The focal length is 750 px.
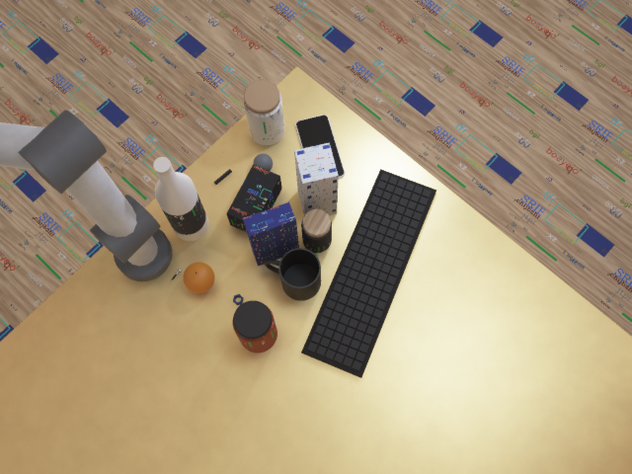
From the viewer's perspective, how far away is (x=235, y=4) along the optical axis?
8.677ft

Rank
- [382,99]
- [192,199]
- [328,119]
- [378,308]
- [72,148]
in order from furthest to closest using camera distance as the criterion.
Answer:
[382,99] → [328,119] → [378,308] → [192,199] → [72,148]

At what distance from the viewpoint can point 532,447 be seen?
144.3 cm

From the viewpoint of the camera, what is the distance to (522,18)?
2.61 metres

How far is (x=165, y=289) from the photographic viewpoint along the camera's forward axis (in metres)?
1.56

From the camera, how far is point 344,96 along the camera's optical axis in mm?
2516

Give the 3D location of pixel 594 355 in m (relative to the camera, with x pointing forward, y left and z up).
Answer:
(1.500, -0.557, -0.236)

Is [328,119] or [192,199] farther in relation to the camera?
[328,119]

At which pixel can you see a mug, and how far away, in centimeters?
(298, 273), 156.2 centimeters

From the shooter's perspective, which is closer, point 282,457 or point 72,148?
point 72,148

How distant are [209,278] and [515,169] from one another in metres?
1.28

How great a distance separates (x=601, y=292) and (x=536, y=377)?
2.977ft

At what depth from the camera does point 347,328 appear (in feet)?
4.96

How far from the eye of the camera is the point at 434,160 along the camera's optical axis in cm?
243.3

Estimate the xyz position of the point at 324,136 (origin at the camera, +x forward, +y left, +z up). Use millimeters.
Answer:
(1661, -19, 221)

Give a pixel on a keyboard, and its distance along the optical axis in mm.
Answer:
[369, 274], 1545 mm

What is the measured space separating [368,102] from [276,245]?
1.15 meters

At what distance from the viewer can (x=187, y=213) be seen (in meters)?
1.46

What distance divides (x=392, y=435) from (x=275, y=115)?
2.243ft
